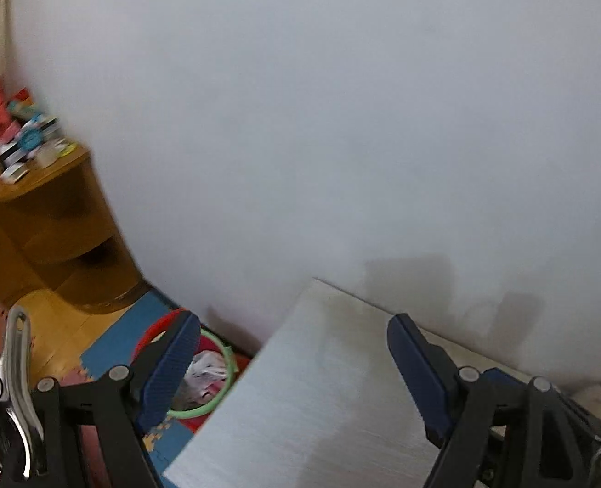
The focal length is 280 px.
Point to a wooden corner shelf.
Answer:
[36, 211]

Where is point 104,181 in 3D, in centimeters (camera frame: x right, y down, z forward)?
(-62.8, -19.9, 73.5)

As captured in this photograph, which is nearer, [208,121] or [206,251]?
[208,121]

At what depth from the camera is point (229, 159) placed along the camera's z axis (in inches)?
15.94

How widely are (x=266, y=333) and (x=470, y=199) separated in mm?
641

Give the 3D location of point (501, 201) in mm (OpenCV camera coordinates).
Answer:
(217, -44, 246)

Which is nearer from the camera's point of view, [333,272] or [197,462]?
[197,462]

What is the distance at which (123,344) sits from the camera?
1.023 m

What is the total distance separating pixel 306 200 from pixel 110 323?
122.2cm

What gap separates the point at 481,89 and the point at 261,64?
0.242m

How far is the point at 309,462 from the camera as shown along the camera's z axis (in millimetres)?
278

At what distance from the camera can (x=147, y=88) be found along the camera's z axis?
0.388 metres

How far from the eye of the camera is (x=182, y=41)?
0.300 metres

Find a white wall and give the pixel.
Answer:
(349,109)

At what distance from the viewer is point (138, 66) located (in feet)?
1.197

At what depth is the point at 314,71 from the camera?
26.1cm

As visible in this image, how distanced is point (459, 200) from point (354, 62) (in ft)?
0.601

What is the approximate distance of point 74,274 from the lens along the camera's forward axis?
3.617 ft

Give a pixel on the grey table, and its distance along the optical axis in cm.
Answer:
(327, 407), 33.1 cm

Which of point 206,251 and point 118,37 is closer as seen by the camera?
point 118,37
